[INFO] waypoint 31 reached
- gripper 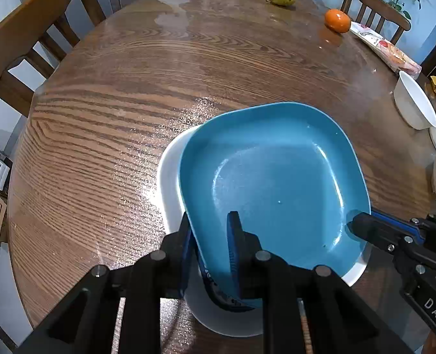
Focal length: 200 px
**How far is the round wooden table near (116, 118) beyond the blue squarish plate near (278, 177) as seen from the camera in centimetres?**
approximately 2.4 centimeters

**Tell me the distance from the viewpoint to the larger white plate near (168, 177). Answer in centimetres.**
approximately 11.9 centimeters

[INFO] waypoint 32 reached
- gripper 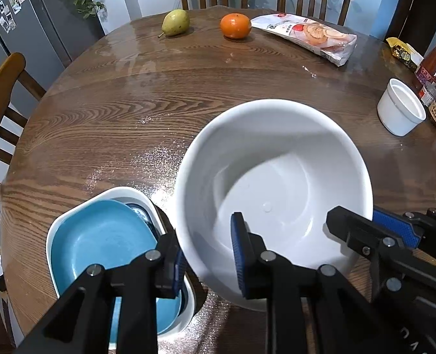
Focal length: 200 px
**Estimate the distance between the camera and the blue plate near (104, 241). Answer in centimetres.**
approximately 16.2 centimeters

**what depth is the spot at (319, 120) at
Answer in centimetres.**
approximately 10.6 centimeters

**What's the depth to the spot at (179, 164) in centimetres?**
approximately 21.1 centimeters

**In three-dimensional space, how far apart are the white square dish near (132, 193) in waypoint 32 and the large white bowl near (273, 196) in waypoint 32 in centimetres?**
approximately 12.5 centimeters

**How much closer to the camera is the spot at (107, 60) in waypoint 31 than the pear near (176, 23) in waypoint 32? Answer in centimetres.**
10.9 centimeters

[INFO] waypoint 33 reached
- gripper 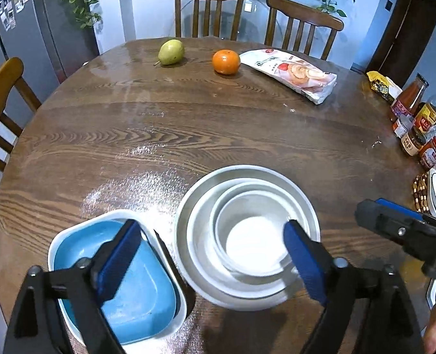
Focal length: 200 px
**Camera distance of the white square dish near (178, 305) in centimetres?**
approximately 15.4 centimeters

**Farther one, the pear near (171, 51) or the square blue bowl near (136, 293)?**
the pear

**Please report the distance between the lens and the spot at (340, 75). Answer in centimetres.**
approximately 48.6 centimeters

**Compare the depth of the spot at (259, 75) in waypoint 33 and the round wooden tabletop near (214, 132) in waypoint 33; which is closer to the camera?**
the round wooden tabletop near (214, 132) in waypoint 33

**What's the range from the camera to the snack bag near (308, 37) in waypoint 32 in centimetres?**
approximately 26.9 centimeters

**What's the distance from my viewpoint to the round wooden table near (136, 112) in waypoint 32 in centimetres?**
approximately 24.6 centimeters

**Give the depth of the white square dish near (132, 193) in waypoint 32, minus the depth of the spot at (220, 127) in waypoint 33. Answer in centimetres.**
-13.5 centimeters

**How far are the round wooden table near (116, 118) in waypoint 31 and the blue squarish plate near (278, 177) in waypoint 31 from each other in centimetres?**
approximately 15.2 centimeters

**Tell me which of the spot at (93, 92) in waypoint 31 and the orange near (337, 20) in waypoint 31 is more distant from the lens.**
the orange near (337, 20) in waypoint 31

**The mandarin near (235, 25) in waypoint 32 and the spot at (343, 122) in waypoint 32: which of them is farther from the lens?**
the mandarin near (235, 25) in waypoint 32

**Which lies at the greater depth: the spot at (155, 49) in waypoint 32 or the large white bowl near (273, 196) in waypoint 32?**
the spot at (155, 49) in waypoint 32

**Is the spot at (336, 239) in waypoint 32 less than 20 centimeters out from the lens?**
yes

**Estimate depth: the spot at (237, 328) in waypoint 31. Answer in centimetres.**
approximately 9.4 centimeters

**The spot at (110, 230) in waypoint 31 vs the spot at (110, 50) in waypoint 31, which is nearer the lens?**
the spot at (110, 230) in waypoint 31

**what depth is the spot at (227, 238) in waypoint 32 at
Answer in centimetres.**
approximately 12.5 centimeters

